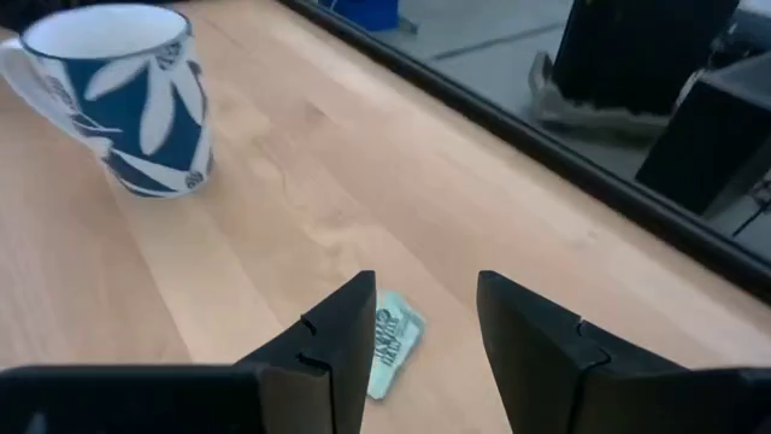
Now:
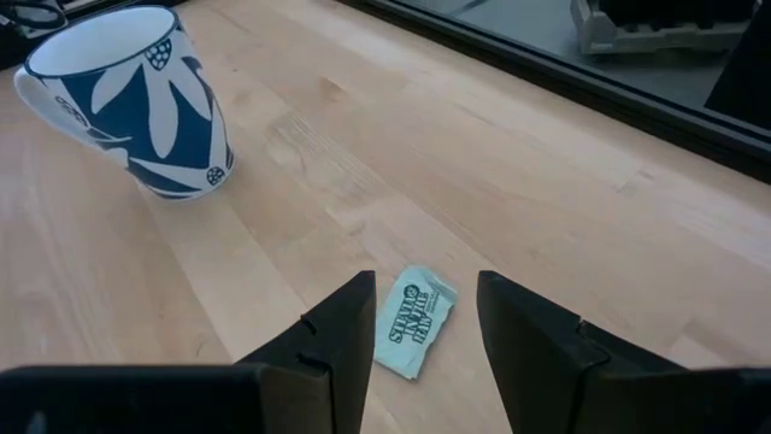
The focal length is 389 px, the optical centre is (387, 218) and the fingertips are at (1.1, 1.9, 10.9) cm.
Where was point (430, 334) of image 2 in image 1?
[399, 358]
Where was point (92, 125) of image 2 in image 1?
[80, 111]
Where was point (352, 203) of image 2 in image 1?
[330, 224]
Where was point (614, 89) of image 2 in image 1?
[567, 154]
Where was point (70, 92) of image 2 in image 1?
[68, 74]
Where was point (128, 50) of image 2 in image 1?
[136, 45]
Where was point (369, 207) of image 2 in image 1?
[346, 231]
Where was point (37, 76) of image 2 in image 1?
[35, 53]
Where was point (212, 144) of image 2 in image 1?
[198, 148]
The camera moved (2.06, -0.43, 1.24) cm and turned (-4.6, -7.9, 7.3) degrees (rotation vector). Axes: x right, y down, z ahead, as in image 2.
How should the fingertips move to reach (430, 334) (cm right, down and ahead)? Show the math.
Same point in image 1: (399, 358)
Lens distortion: small
Without the rotation = (399, 358) rotated by (4.6, 7.9, -7.3) degrees = (468, 320)
Parallax in x = 468 − 430 = 38 px
Pixels from centre = 468 − 387 = 81 px
Depth = (focal length × move right − pixels from centre × move ahead) / parallax = (389 × 2.06 − 81 × 1.24) / 38 = (801.34 − 100.44) / 38 = 700.9 / 38 = 18.4 cm
Right of the camera = (x − centre x) × depth / focal length = (430 − 387) × 18.4 / 389 = 2.0 cm
Down from the camera = (y − centre y) × depth / focal length = (334 − 218) × 18.4 / 389 = 5.5 cm
From the fingertips = (right, down, depth) − fingertips = (2.0, 5.5, 18.4) − (1.1, 1.9, 10.9) = (0.9, 3.6, 7.5) cm
Would closing now pinch that exact spot? no
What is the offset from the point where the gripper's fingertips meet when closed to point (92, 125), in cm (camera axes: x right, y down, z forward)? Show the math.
Same point in image 1: (80, 111)
Lens distortion: small
Without the rotation = (80, 111) rotated by (4.6, 7.9, -7.3) degrees = (142, 123)
Parallax in x = 142 − 92 = 50 px
Pixels from centre = 142 − 387 = -245 px
Depth = (focal length × move right − pixels from centre × move ahead) / parallax = (389 × 2.06 − (-245) × 1.24) / 50 = (801.34 − (-303.8)) / 50 = 1105.14 / 50 = 22.1 cm
Right of the camera ≈ -17.0 cm
Down from the camera ≈ -5.3 cm
From the fingertips = (right, down, depth) − fingertips = (-17.0, -5.3, 22.1) − (1.1, 1.9, 10.9) = (-18.1, -7.2, 11.2) cm
Would closing now pinch that exact spot? no
